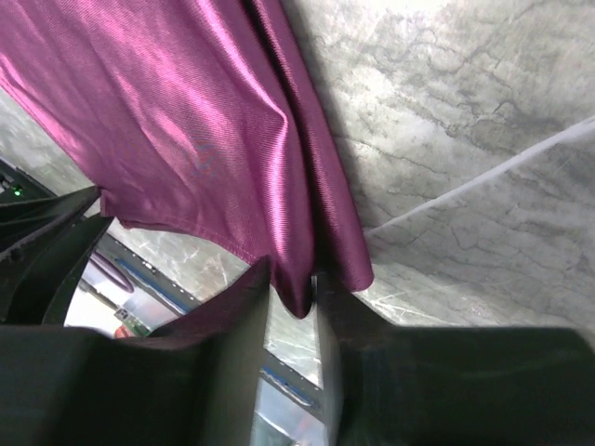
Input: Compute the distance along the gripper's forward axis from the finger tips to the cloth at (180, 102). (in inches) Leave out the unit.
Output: 1.9
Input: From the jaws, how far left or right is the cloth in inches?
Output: 1.8 to the left
